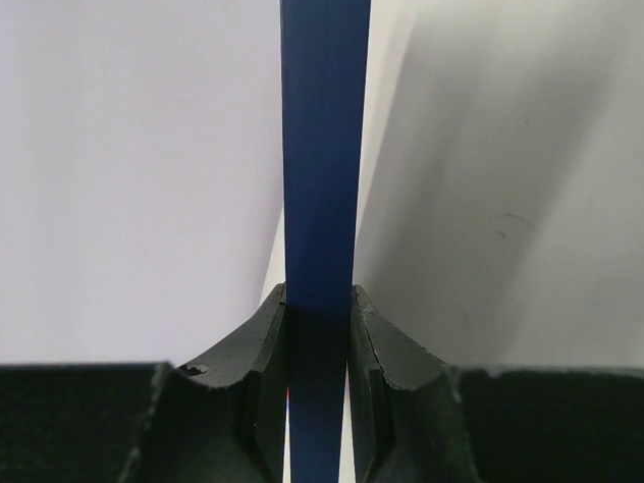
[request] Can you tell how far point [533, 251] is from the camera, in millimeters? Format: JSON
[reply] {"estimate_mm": 279}
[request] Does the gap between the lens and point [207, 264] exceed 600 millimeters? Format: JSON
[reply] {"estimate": true}
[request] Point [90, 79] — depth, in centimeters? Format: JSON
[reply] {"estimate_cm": 57.1}
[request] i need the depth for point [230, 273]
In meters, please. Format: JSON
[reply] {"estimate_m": 0.811}
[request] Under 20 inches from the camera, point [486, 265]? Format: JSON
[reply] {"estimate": true}
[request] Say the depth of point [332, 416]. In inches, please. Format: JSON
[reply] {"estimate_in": 5.5}
